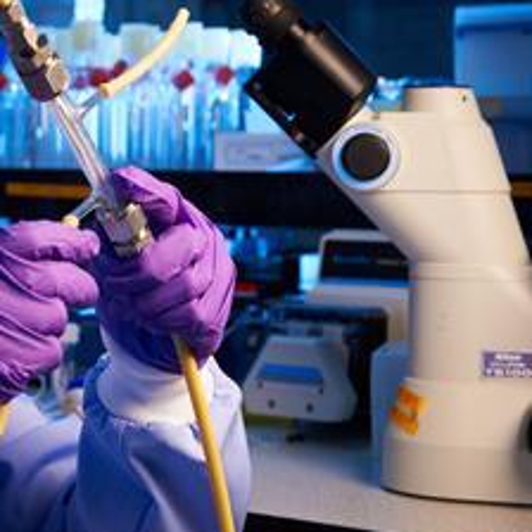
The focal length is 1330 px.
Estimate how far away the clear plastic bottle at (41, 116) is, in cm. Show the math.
Endpoints: (43, 29), (57, 169)
True span ≈ 27.9 cm
Apparent span = √((57 − 43)² + (169 − 29)²) = 141 px
Depth = focal length × true span / apparent span = 1330 × 27.9 / 141 = 263.2 cm
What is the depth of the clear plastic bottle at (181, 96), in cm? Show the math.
Endpoints: (189, 23), (183, 169)
True span ≈ 27.8 cm
Apparent span = √((189 − 183)² + (169 − 23)²) = 146 px
Depth = focal length × true span / apparent span = 1330 × 27.8 / 146 = 253.2 cm
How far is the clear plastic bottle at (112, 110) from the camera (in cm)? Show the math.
Endpoints: (115, 35), (105, 161)
True span ≈ 24.4 cm
Apparent span = √((115 − 105)² + (161 − 35)²) = 126 px
Depth = focal length × true span / apparent span = 1330 × 24.4 / 126 = 257.6 cm
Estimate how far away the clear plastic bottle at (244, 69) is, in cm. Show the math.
Endpoints: (238, 28), (260, 132)
True span ≈ 20.4 cm
Apparent span = √((260 − 238)² + (132 − 28)²) = 106 px
Depth = focal length × true span / apparent span = 1330 × 20.4 / 106 = 256.0 cm
